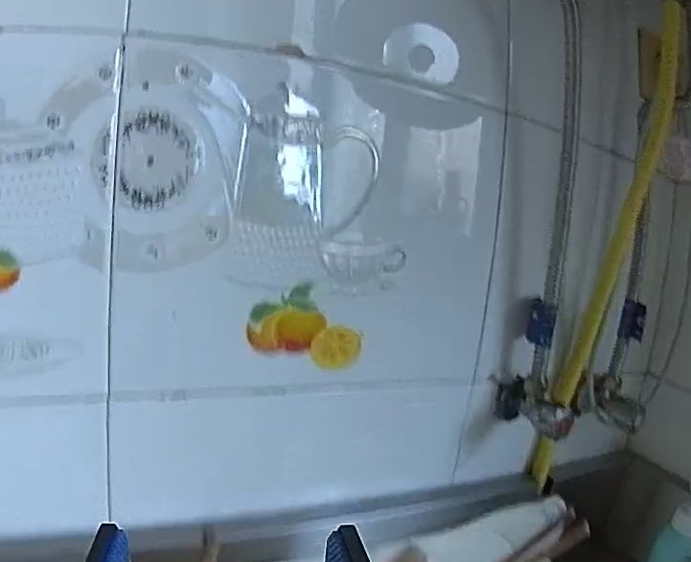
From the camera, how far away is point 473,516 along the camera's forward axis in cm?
55.0

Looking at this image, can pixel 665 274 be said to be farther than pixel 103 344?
Yes

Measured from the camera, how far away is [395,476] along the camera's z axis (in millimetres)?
520

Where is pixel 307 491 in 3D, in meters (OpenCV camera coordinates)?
(-0.030, 0.176, 0.475)

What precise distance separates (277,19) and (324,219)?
153 millimetres

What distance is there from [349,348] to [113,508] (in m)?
0.222

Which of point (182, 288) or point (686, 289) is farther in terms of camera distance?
point (686, 289)

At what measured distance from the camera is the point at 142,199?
1.218ft

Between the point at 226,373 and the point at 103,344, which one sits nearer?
the point at 103,344

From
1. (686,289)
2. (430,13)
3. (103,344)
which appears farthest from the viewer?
(686,289)

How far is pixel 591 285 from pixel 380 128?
314 mm

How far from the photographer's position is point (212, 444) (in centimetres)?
42.4

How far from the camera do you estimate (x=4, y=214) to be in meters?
0.326

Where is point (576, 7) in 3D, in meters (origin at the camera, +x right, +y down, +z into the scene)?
(0.211, -0.246, 0.456)

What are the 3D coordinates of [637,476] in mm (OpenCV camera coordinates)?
(395, 230, 680)

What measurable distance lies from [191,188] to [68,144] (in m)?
0.088

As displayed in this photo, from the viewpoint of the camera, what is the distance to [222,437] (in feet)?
1.403

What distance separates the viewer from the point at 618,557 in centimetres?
65.7

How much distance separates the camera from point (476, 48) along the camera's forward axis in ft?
1.608

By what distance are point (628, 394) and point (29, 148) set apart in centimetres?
71.3

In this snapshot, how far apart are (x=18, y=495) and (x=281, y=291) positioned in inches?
9.62

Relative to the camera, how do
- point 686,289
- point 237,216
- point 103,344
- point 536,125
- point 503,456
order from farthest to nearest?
point 686,289 → point 503,456 → point 536,125 → point 237,216 → point 103,344

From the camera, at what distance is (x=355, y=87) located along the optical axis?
43.7 centimetres
